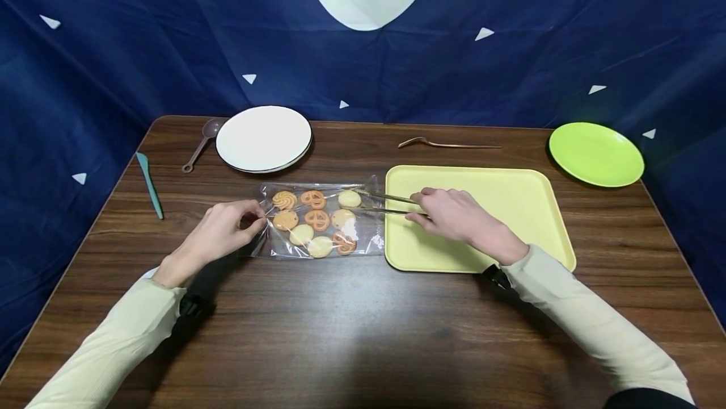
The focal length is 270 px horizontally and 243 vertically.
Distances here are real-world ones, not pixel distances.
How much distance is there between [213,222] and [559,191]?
1.949 ft

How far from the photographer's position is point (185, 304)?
0.33 m

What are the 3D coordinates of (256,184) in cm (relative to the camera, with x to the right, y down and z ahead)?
(-21.8, -4.0, 50.0)

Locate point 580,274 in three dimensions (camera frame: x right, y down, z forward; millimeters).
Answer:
(342, 128, 438)

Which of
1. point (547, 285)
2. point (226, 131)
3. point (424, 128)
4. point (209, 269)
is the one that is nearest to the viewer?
point (547, 285)

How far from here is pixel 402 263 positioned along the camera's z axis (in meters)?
0.43

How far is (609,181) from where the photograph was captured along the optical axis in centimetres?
49.2

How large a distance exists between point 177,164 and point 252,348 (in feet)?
1.34

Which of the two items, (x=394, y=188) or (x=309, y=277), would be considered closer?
(x=309, y=277)

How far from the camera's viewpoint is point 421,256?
0.44m

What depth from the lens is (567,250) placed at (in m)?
0.44

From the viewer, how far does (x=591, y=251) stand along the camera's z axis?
45.1cm

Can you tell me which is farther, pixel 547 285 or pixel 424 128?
pixel 424 128

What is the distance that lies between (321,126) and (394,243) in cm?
32.2

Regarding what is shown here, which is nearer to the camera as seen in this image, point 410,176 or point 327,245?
point 327,245

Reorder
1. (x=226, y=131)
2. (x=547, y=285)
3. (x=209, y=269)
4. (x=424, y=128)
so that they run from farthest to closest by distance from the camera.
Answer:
(x=424, y=128), (x=226, y=131), (x=209, y=269), (x=547, y=285)

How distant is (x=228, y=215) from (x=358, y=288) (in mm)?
222

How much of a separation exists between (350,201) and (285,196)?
0.378ft

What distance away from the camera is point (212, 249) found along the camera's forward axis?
34.3cm

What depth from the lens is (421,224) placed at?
385mm

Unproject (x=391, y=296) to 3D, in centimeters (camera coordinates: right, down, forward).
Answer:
(3.0, 15.9, 41.0)

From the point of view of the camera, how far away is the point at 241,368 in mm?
360

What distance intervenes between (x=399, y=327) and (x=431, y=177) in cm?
27.6
